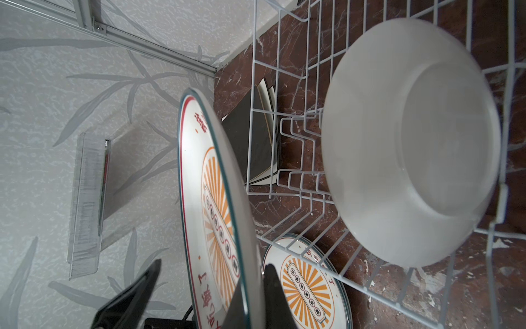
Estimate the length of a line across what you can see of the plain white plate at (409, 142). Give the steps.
Physical size ≈ 19.0 cm
Edges: (398, 18), (423, 266)
Size in the image = √((423 - 398)² + (266 - 18)²) = 249 px
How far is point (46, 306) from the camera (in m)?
0.526
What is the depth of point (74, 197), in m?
0.550
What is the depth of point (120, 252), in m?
0.628
